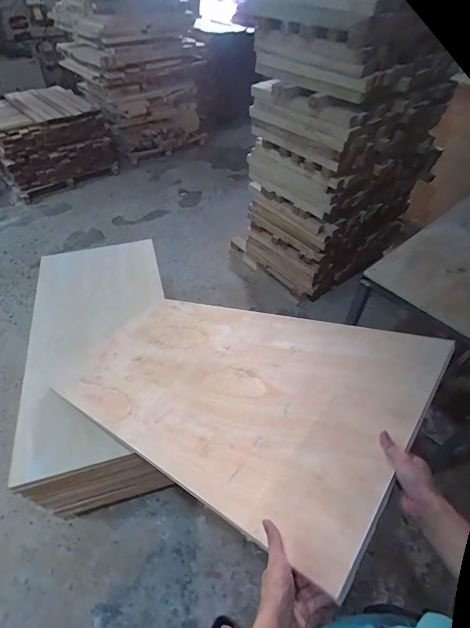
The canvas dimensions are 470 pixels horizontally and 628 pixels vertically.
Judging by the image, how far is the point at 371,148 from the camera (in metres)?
1.78

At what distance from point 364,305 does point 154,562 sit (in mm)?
1319

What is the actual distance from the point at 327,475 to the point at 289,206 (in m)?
1.75

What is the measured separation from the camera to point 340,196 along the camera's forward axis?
6.042 feet

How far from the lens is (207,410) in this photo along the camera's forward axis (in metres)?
0.89

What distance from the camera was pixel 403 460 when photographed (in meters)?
0.61

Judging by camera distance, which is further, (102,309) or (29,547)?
(102,309)

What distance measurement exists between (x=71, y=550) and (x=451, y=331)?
1699 mm

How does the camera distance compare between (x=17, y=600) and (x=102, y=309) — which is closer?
(x=17, y=600)

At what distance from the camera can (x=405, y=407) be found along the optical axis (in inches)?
28.22

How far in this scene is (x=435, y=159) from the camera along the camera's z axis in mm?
2022

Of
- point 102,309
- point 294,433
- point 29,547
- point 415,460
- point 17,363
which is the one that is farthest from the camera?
point 17,363

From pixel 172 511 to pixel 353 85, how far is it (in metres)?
2.04

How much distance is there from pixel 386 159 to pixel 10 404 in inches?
97.40

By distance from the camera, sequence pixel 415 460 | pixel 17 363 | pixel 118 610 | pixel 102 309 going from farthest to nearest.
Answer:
pixel 17 363
pixel 102 309
pixel 118 610
pixel 415 460

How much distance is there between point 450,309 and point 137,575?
157.3 centimetres

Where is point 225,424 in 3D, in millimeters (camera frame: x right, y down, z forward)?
(-23, 265, 829)

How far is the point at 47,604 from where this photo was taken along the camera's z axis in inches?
51.30

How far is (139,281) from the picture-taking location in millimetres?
1910

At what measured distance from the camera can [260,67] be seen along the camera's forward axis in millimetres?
1939

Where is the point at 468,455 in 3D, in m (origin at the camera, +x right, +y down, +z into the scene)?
(1.096, 0.664, 1.619)

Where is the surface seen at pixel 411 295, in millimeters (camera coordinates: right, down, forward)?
(636, -68, 1245)

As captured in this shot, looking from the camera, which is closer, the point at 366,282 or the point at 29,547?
the point at 366,282
